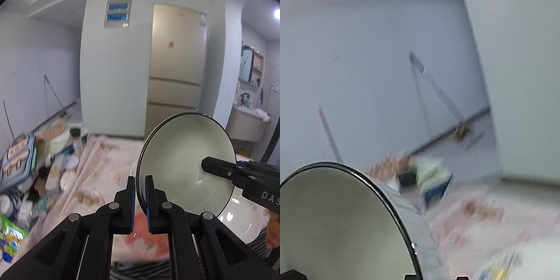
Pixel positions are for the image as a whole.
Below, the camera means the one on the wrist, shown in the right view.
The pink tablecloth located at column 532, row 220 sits 0.449m from the camera.
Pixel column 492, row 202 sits 0.535m from the camera.
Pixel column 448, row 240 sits 0.448m from the camera.
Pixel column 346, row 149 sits 2.641m from the camera.
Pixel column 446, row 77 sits 3.489m from the camera.
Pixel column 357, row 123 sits 2.723m from the camera.
